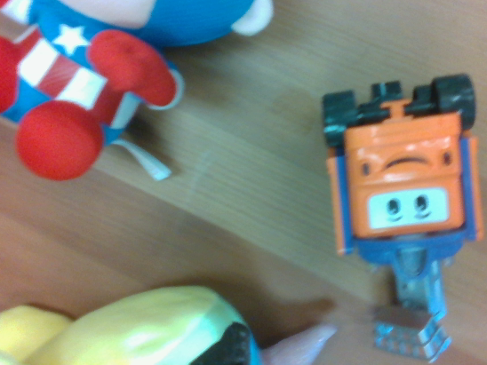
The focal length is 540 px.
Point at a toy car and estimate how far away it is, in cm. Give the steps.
Position in the image: (402, 161)
Edges: (335, 227), (480, 214)
Size in pixels = √((480 - 335)² + (227 - 214)²) = 146 px
True size ≈ 4.8 cm
Distance from the camera = focal length × true size / size in pixels = 540 × 4.8 / 146 = 17.8 cm
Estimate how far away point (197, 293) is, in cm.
23.3
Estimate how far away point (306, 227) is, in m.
0.250
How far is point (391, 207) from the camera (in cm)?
17.6
